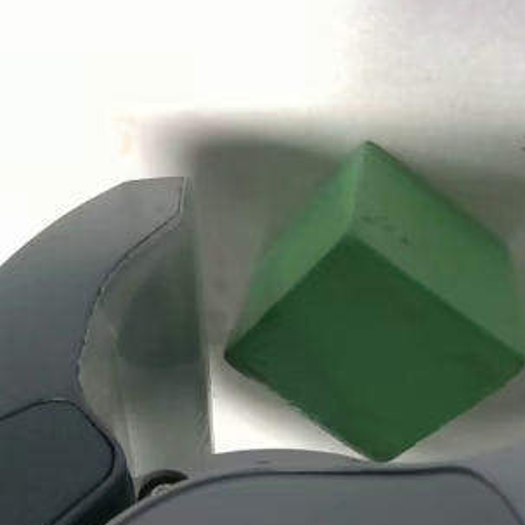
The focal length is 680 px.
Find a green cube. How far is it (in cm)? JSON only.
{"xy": [376, 307], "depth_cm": 11.6}
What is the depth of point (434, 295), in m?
0.113
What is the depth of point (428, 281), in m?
0.114
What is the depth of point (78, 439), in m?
0.070
